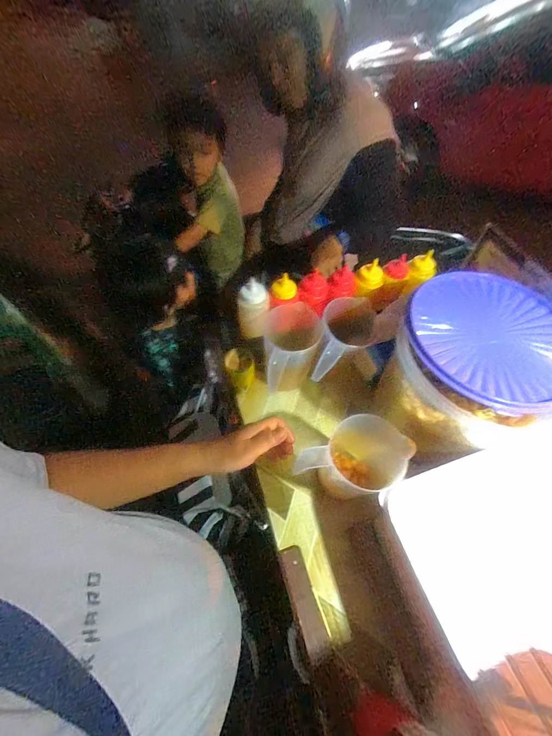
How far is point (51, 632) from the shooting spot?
0.194 metres

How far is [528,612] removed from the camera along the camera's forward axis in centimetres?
35.7

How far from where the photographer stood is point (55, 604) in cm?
20.1

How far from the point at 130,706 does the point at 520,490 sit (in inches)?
20.50

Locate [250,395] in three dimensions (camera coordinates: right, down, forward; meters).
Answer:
(-0.055, 0.059, 0.647)

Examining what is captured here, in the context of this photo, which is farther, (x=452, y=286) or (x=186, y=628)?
(x=452, y=286)

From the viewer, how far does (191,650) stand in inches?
11.48

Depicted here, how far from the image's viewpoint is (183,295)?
726mm

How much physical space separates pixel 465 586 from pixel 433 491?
10.9 cm

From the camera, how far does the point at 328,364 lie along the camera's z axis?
536 mm

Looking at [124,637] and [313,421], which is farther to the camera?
[313,421]

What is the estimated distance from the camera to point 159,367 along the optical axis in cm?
82.1

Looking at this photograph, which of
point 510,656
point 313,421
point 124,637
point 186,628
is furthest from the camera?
point 313,421

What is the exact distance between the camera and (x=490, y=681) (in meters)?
0.312

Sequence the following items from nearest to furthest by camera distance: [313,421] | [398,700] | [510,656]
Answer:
[510,656]
[398,700]
[313,421]

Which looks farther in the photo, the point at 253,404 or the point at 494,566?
the point at 253,404

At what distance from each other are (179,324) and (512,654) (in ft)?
2.607

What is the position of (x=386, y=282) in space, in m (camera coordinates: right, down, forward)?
(0.218, -0.170, 0.601)

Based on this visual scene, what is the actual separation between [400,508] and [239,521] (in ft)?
1.210

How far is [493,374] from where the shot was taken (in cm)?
42.2

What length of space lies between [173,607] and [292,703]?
0.893ft

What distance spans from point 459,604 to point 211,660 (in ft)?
0.939

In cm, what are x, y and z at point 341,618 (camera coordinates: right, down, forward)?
(9.7, 37.2, 45.2)
